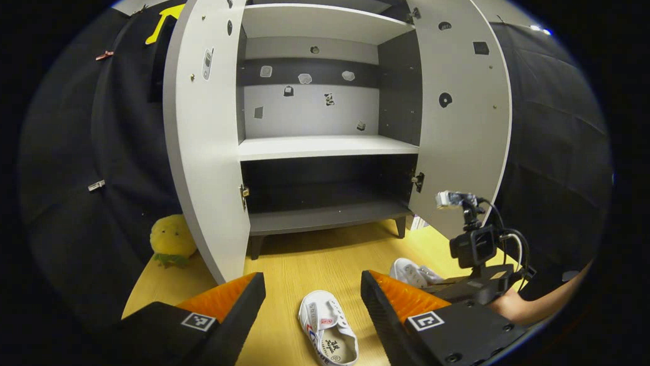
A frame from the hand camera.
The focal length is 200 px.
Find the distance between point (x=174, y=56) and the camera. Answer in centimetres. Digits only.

10.1

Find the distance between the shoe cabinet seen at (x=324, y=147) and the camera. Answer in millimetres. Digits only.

458

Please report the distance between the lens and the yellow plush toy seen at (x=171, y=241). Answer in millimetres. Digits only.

392

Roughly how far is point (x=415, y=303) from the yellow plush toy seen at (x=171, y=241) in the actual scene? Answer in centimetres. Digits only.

55.7

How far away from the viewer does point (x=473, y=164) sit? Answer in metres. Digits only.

0.327

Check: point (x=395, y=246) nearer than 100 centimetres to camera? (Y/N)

Y

